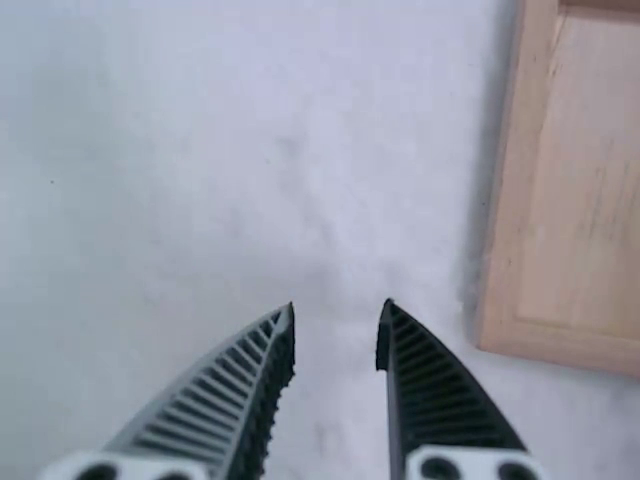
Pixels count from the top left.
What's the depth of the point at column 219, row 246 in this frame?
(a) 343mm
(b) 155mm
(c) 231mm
b
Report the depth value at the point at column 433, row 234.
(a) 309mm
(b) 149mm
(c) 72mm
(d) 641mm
b
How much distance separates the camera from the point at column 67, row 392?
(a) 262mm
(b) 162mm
b
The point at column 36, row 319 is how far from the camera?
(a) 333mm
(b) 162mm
b
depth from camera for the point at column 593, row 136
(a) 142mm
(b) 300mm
a
